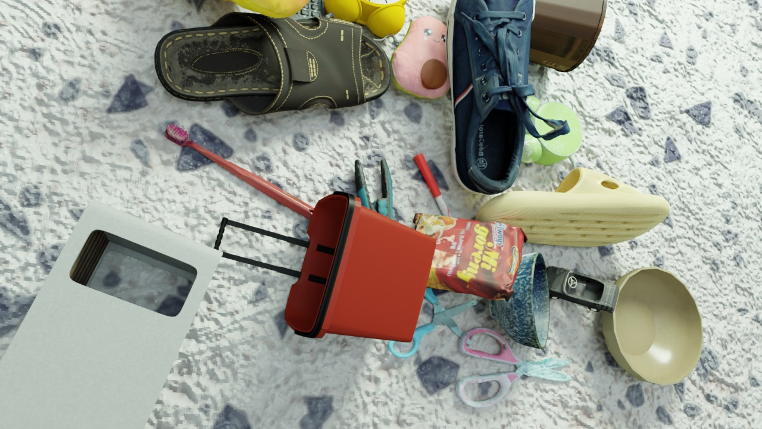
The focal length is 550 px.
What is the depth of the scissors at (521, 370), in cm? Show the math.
Edge pixels: (460, 379), (571, 379)
Real size parallel to the image plane ≈ 13.7 cm
Size in the image = 571 - 460 = 111 px
Distance from the camera = focal length * real size / size in the image = 550 * 13.7 / 111 = 67.9 cm
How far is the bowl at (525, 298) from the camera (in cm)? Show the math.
Edge pixels: (533, 252), (533, 347)
Real size parallel to the image plane ≈ 11.5 cm
Size in the image = 347 - 252 = 95 px
Distance from the camera = focal length * real size / size in the image = 550 * 11.5 / 95 = 66.6 cm
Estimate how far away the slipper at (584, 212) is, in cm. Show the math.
Edge pixels: (479, 208), (670, 208)
Real size parallel to the image plane ≈ 24.8 cm
Size in the image = 670 - 479 = 191 px
Distance from the camera = focal length * real size / size in the image = 550 * 24.8 / 191 = 71.4 cm
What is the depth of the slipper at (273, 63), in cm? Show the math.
Edge pixels: (155, 57), (392, 73)
Real size parallel to the image plane ≈ 26.4 cm
Size in the image = sqrt((392 - 155)^2 + (73 - 57)^2) = 238 px
Distance from the camera = focal length * real size / size in the image = 550 * 26.4 / 238 = 61.0 cm
